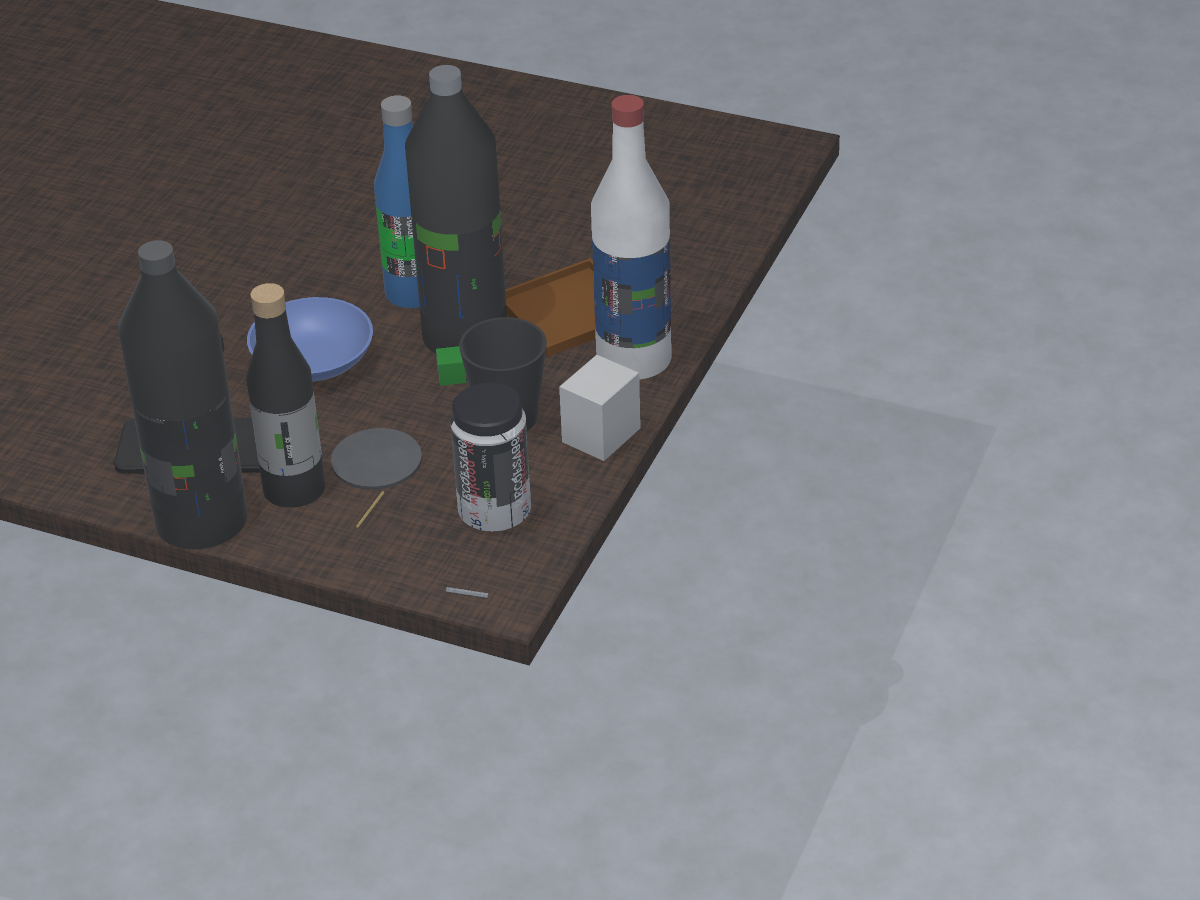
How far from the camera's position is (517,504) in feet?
7.856

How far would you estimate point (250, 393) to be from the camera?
237.5 centimetres

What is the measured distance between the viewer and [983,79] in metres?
4.188

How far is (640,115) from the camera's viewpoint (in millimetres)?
2413

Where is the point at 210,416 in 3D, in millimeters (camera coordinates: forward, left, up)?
(2318, 350, 30)

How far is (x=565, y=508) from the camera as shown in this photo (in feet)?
7.986

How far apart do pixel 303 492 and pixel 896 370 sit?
1.376 meters

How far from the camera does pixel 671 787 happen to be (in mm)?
3026

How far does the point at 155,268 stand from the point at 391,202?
0.417 metres

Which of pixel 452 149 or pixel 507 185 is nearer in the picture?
pixel 452 149

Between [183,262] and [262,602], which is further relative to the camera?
[262,602]

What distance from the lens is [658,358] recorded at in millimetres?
2574

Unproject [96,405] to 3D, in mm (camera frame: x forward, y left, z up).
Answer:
(2573, 503, 44)

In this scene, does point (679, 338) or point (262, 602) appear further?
point (262, 602)

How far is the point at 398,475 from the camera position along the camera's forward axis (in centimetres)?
247.1

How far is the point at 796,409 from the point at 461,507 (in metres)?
1.221

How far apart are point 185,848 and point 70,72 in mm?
924
